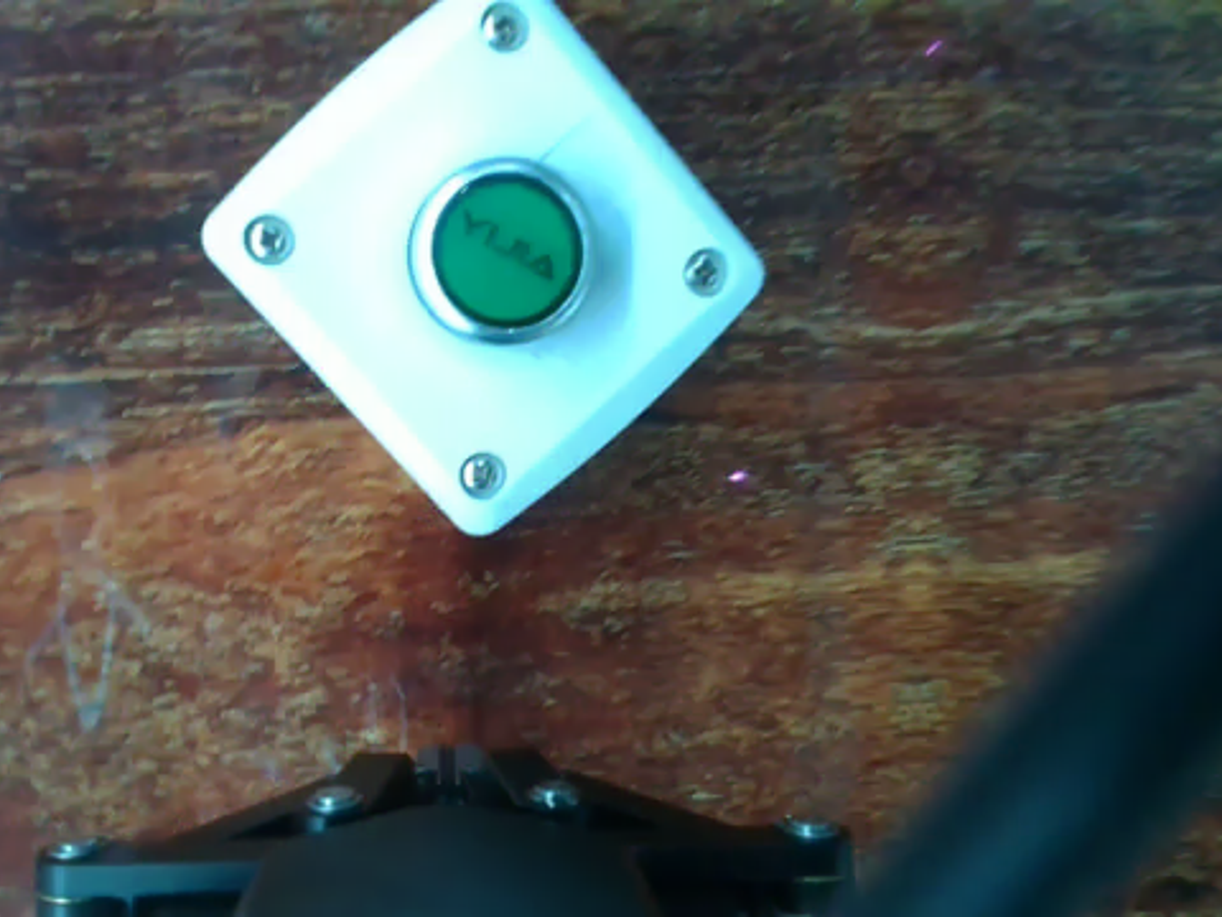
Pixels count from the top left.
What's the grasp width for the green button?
24mm
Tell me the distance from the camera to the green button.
180mm
